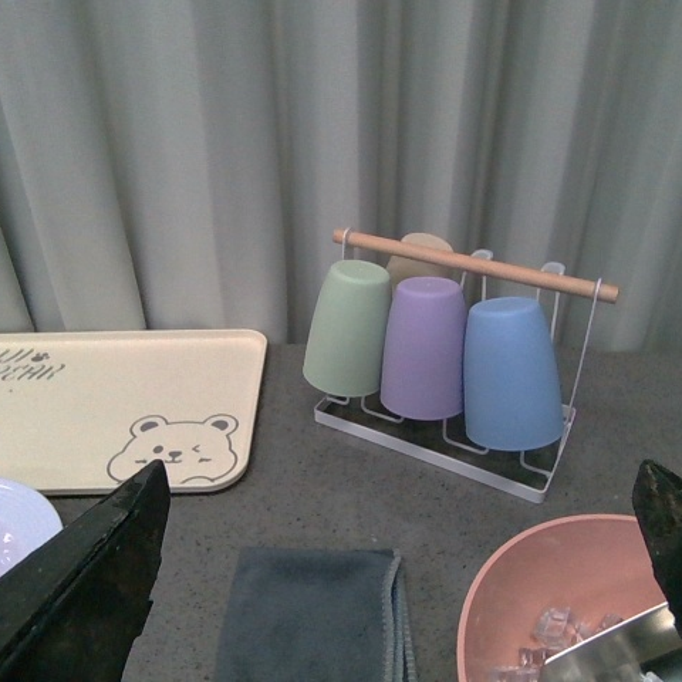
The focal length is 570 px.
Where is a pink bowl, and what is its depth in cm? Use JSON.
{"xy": [586, 564], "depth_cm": 33.9}
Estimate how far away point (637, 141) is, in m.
0.620
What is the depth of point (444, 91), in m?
0.586
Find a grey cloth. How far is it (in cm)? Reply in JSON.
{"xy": [313, 614], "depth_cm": 37.9}
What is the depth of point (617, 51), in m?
0.576
